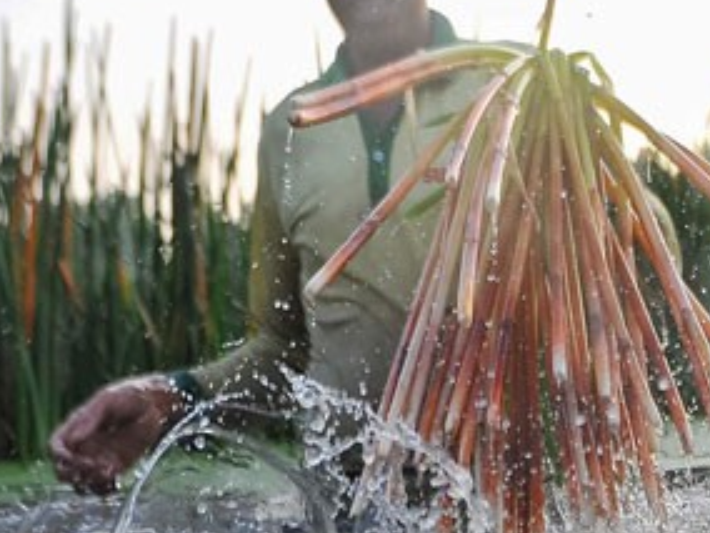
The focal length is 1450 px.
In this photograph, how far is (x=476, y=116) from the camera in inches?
47.5

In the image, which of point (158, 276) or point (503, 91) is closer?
point (503, 91)

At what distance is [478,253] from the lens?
3.85ft

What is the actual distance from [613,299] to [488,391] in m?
0.13

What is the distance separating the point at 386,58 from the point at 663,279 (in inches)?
51.3

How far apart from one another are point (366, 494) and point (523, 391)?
17 cm

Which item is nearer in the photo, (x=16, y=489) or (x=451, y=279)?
(x=451, y=279)

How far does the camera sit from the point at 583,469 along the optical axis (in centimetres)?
126

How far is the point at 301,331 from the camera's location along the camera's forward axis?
249cm

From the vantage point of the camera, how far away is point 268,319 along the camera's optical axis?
2.51 m

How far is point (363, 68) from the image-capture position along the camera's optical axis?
8.18 ft

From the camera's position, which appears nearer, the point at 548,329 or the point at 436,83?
the point at 548,329

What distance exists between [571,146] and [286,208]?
4.02 feet

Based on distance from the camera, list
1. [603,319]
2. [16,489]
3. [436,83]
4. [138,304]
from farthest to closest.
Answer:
[138,304] → [16,489] → [436,83] → [603,319]

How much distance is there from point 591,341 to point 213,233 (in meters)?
2.31

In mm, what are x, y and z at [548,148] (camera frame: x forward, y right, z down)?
(1285, 172, -105)

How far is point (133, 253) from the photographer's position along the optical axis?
3.48 meters

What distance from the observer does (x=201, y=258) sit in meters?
3.47

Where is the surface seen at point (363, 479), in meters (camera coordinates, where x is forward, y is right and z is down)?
(1.33, 0.01, 0.19)

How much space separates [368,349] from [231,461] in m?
0.93

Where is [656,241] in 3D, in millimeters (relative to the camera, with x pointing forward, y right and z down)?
(1270, 267, -22)

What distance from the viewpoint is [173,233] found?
350 cm

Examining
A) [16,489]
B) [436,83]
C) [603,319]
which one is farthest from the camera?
[16,489]
